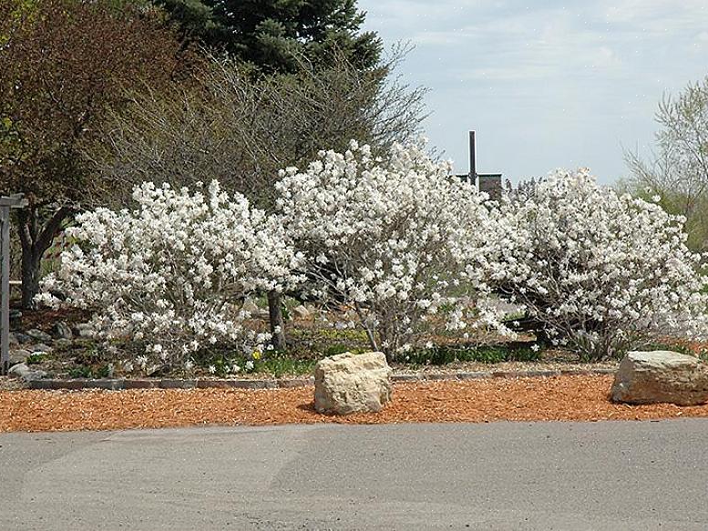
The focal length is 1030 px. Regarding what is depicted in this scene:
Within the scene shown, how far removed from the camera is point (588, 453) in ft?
25.3

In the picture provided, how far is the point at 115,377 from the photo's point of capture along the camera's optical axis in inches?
466

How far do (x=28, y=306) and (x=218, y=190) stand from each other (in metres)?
8.97

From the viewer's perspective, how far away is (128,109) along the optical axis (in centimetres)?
1705

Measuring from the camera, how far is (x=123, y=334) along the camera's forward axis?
12.3m

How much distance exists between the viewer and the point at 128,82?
17.3 m

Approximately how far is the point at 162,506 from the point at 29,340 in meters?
11.6

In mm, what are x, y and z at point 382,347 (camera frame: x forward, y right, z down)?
(12994, 355, 1030)

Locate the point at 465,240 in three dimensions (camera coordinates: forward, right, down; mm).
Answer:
(12903, 1387, -307)

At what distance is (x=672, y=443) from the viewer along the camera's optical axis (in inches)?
318

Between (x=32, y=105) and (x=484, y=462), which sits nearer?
(x=484, y=462)

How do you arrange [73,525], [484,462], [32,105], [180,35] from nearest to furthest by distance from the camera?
[73,525] → [484,462] → [32,105] → [180,35]

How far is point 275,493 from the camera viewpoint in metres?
6.59

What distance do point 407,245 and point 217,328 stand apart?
256 centimetres

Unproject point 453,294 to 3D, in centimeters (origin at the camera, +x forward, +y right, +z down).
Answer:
(1333, 128, 38)

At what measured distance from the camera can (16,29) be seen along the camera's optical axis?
18.1 meters

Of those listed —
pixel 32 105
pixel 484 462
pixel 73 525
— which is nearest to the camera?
pixel 73 525

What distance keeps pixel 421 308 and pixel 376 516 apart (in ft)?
22.1

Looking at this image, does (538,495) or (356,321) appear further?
(356,321)

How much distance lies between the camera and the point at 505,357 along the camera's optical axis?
13.3 meters

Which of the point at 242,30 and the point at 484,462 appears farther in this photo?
the point at 242,30

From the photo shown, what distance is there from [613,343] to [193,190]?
6.06 metres

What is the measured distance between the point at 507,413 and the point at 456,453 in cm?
185
